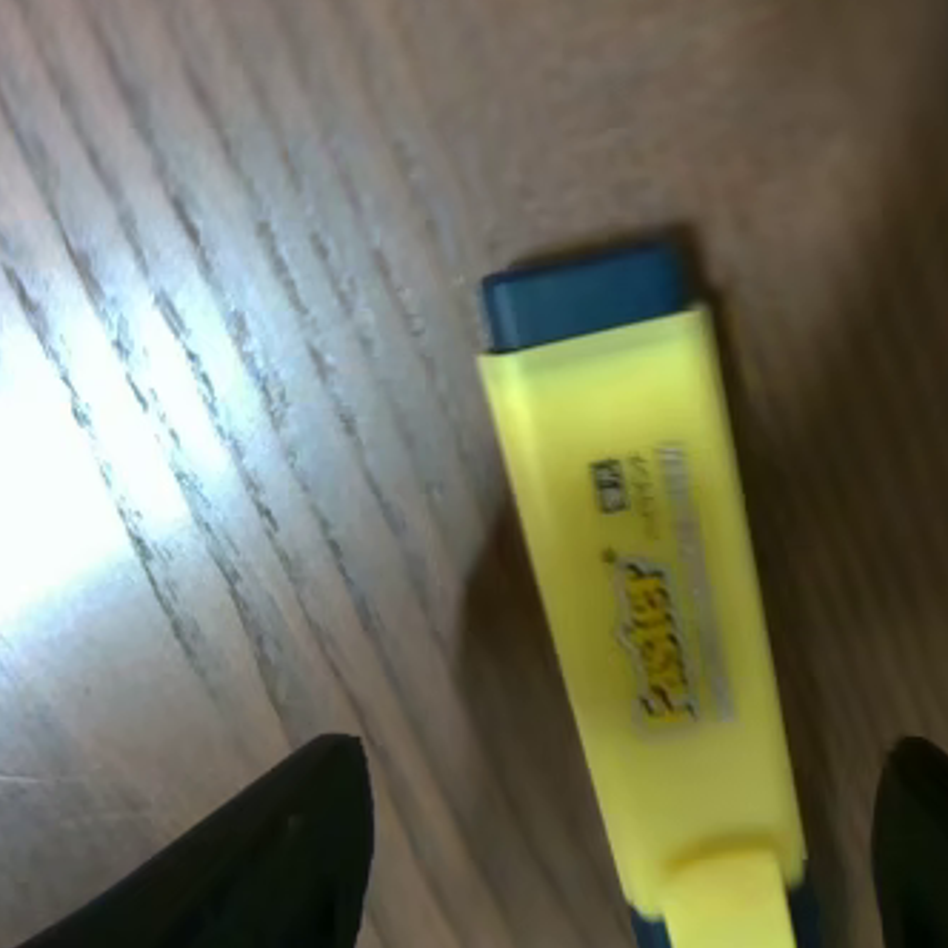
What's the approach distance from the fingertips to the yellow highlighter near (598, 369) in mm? 22 mm
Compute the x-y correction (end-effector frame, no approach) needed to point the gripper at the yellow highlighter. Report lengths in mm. left 1 mm and up 37 mm
